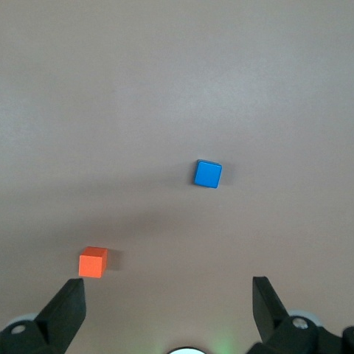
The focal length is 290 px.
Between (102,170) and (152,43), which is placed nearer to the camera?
(152,43)

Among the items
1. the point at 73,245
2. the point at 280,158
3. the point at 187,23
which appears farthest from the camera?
the point at 73,245

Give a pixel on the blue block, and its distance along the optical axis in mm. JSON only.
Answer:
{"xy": [208, 173], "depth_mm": 598}

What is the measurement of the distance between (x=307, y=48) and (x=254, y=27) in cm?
12.3

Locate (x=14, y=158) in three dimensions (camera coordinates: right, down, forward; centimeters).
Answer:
(-36.1, -4.2, 64.7)

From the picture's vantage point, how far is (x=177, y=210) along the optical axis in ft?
2.17

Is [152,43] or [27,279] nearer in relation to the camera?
[152,43]

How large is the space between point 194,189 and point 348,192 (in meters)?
0.36

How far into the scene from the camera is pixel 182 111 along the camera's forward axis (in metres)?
0.62

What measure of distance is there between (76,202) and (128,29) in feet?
1.29

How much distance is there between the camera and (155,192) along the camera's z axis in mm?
655

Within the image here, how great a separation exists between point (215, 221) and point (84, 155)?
33.4 cm

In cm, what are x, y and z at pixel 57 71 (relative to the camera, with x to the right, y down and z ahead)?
(-25.4, -22.4, 61.6)

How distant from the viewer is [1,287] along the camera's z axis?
0.70m

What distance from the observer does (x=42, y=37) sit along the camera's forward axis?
60.5 centimetres

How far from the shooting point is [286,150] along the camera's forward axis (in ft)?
2.08

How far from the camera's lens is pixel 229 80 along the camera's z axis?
61.2 cm

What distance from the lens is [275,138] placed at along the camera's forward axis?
2.066 ft
